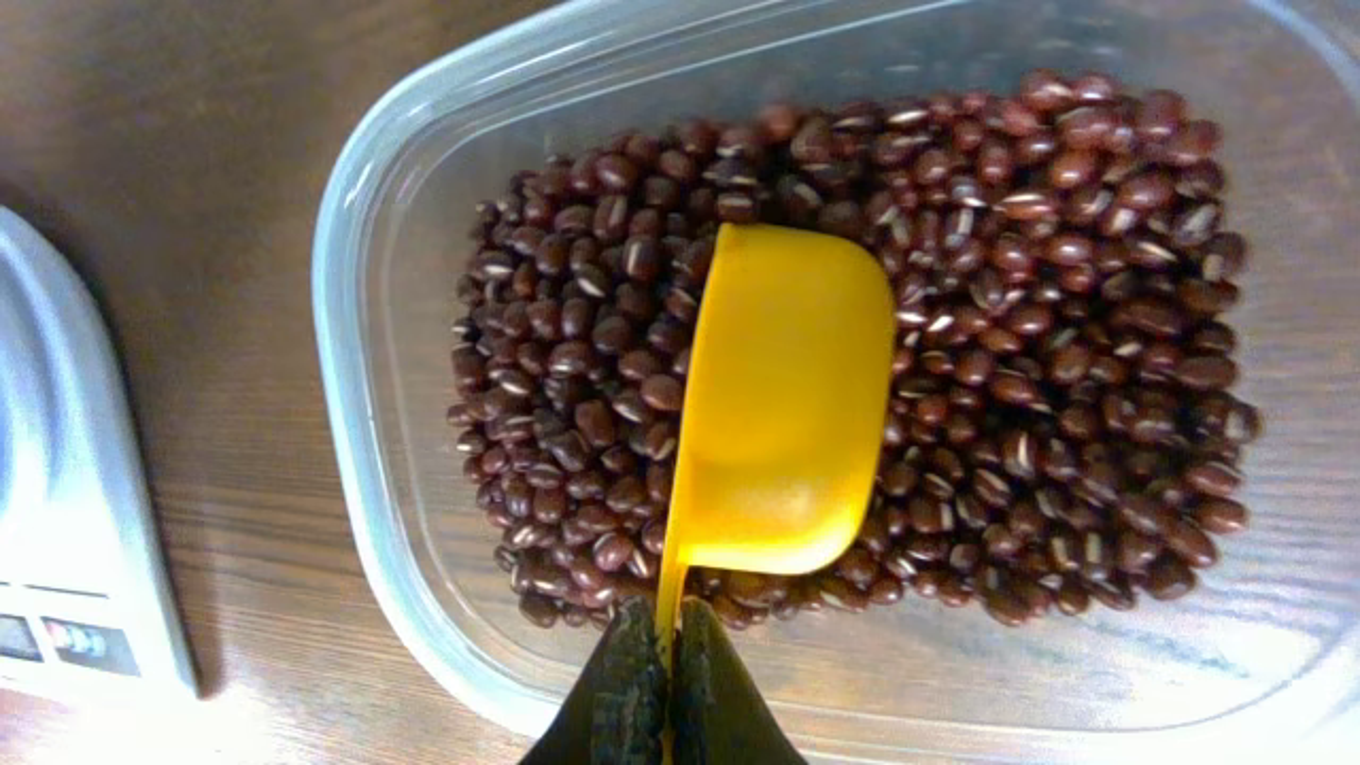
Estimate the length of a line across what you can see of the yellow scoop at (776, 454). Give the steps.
True span ≈ 3.1 cm
Opposite edges: (680, 441), (874, 469)
Span in pixels = √((874 − 680)² + (469 − 441)²) = 196 px
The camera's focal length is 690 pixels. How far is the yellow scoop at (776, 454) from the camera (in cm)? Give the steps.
Distance from the camera = focal length × true span ÷ span in pixels = 690 × 3.1 ÷ 196 = 10.9 cm
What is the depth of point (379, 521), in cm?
12.8
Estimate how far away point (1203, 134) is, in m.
0.101
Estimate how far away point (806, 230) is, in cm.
12.2
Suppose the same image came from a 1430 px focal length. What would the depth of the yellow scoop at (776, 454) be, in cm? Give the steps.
Distance from the camera = focal length × true span ÷ span in pixels = 1430 × 3.1 ÷ 196 = 22.6 cm
